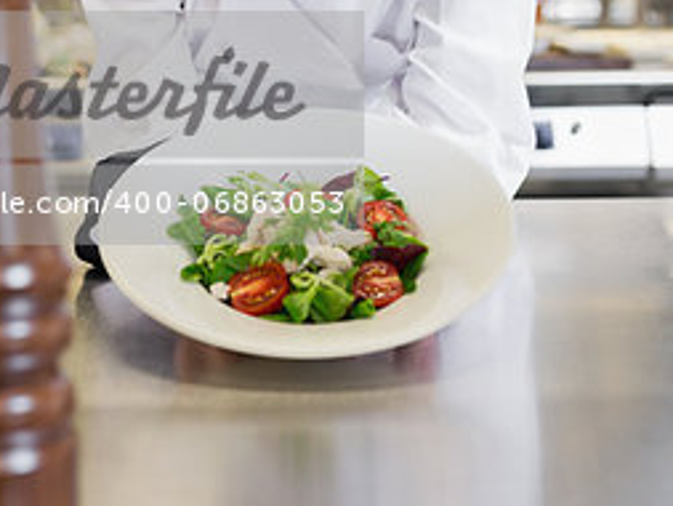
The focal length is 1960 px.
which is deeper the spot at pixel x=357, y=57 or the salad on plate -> The spot at pixel x=357, y=57
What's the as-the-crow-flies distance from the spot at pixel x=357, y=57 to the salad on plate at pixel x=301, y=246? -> 0.71 m
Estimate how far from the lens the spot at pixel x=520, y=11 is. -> 1.87 m
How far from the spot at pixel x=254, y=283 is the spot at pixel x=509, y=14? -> 0.65 m
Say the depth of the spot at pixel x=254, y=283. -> 1.29 m
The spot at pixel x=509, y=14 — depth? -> 1.86 m
